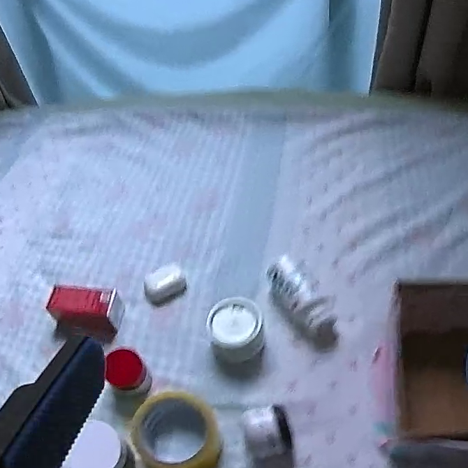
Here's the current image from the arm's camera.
what's the real distance the white-lidded jar at (100, 454) to the small dark-lidded jar at (266, 433)
I need it in mm.
About 179 millimetres

Of the white-lidded jar at (100, 454) and the red box, which is a longer way from the camera?
The red box

Nearer to camera: the red-lidded jar at (127, 368), or the small dark-lidded jar at (266, 433)?
The small dark-lidded jar

The yellow tape roll is how far from the camera (mm)?
About 430 millimetres

For a two-finger grasp, how wide is the pale green jar at (237, 326) (mm)?
About 65 millimetres

